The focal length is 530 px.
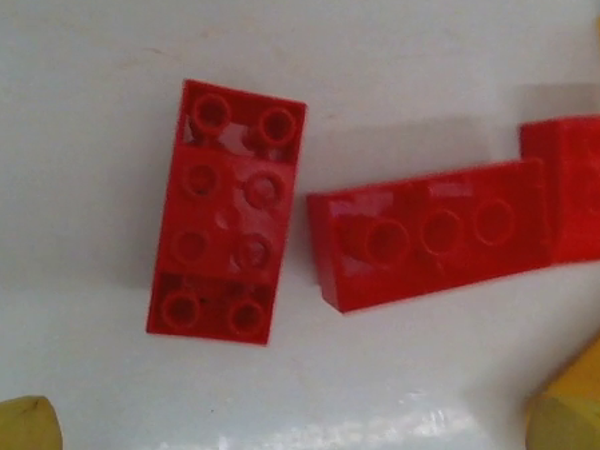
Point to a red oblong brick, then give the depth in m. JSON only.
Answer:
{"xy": [436, 233], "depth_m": 0.143}

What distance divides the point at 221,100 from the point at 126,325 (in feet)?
0.223

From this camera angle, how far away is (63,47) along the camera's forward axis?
136mm

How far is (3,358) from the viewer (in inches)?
5.43

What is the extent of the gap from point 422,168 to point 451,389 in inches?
2.82

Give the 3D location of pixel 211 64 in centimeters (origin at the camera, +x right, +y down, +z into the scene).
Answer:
(-2.5, -4.4, 14.5)

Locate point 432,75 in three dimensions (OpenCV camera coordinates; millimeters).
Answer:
(40, -45, 161)

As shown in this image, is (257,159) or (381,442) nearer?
(257,159)

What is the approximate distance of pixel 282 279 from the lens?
155mm

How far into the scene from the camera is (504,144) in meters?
0.169

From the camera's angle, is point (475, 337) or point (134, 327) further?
point (475, 337)

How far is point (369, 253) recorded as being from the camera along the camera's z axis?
0.137 metres

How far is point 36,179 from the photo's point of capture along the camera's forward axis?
0.449 feet

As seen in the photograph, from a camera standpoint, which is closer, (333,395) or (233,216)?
(233,216)

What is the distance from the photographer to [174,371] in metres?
0.149

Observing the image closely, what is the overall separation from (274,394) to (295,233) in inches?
1.93

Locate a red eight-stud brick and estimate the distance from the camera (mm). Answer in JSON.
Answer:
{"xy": [226, 212], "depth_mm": 129}

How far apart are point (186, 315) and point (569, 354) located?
0.132 meters

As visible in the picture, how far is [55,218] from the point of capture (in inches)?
5.46
